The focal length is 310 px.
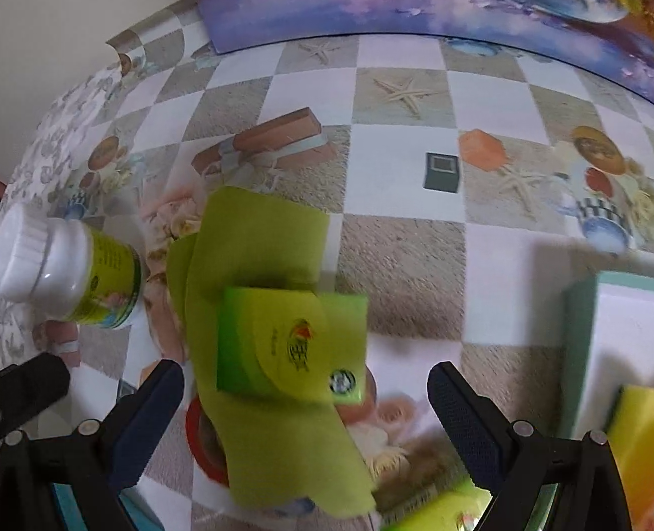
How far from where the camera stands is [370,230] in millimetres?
157

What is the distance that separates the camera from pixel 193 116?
0.700ft

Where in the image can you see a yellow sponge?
(643, 437)

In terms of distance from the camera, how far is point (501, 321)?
0.430 ft

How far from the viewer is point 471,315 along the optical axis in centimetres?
13.5

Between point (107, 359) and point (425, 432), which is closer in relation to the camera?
point (425, 432)

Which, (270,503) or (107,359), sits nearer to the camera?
(270,503)

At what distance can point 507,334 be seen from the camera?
5.08 inches

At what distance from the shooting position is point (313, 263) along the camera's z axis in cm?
13.5

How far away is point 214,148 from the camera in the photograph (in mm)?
196

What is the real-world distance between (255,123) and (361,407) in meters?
0.189

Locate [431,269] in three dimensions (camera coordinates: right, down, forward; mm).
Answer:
(52, 2, 145)

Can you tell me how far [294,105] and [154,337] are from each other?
17.2 cm

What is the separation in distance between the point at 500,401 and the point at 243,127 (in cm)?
22.8

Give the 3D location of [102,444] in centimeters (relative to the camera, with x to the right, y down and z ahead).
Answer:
(-5.6, 4.6, 5.3)

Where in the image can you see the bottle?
[62, 272]

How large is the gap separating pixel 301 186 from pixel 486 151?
11.3 cm

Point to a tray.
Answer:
(598,302)

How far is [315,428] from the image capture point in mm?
122

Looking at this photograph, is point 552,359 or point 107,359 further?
point 107,359

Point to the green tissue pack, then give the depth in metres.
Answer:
(293, 342), 0.120 metres

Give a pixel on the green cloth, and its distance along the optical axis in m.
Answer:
[258, 247], 0.129 m
